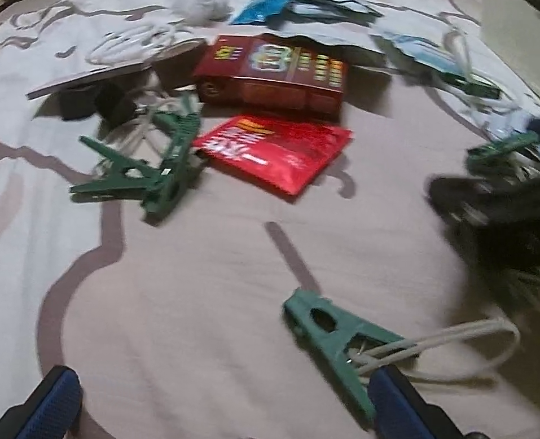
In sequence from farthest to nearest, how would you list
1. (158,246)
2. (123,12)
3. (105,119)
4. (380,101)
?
(123,12), (380,101), (105,119), (158,246)

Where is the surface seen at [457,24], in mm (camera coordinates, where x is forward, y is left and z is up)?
(363, -257, 268)

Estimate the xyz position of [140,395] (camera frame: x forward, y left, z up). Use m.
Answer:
(0.102, 0.044, -0.060)

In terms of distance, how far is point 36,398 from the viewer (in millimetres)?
72

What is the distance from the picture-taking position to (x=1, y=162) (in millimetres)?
187

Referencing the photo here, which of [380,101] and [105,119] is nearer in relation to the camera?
[105,119]

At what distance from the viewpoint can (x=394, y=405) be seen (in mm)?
87

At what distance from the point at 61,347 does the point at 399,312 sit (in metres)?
0.133

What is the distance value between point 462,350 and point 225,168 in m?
0.136

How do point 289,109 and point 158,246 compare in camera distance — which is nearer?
point 158,246

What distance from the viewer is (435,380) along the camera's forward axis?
106 mm

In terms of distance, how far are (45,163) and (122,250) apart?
9.9 cm

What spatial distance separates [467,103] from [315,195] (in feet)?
0.532

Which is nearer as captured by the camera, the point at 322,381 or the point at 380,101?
the point at 322,381

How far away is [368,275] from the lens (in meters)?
0.134

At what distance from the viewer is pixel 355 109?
0.206 metres

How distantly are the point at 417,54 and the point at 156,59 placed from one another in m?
0.188

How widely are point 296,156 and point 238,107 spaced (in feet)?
0.201

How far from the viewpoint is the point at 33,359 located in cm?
10.4

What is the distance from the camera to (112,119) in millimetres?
195

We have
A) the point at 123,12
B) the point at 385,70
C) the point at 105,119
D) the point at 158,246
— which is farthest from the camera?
the point at 123,12

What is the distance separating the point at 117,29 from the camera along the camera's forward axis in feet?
1.112

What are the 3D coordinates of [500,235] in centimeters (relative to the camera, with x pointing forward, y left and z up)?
(9.7, -7.7, -0.2)
